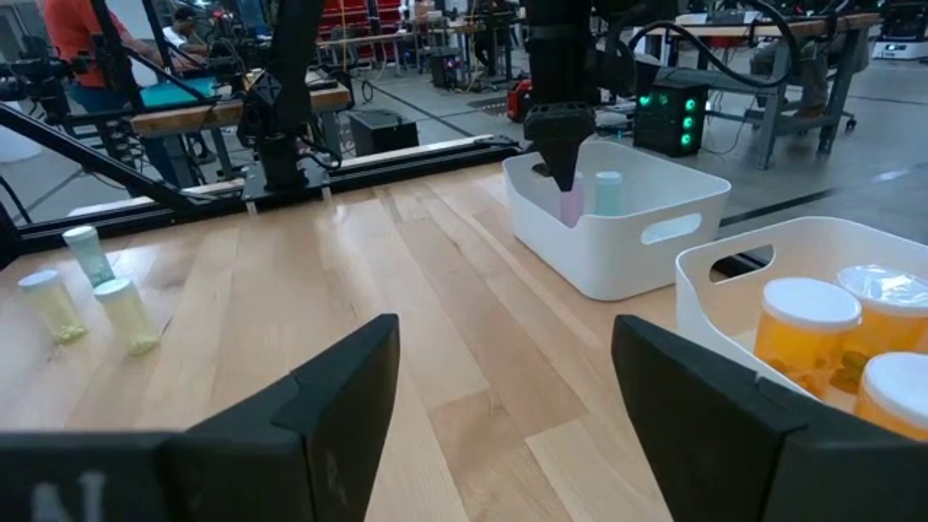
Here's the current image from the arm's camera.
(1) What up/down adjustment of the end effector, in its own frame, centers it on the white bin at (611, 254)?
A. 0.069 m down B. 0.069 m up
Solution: A
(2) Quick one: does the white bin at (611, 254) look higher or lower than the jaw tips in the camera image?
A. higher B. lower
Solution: A
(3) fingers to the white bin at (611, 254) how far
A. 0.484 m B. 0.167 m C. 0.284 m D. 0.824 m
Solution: C
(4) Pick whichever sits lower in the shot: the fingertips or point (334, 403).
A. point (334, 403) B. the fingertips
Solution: A
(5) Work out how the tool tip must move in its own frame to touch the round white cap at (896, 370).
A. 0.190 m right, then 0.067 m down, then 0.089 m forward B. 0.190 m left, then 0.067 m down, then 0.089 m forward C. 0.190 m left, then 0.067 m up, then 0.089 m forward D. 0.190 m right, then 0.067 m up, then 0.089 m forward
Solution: A
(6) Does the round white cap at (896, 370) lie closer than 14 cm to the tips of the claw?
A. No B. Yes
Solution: A
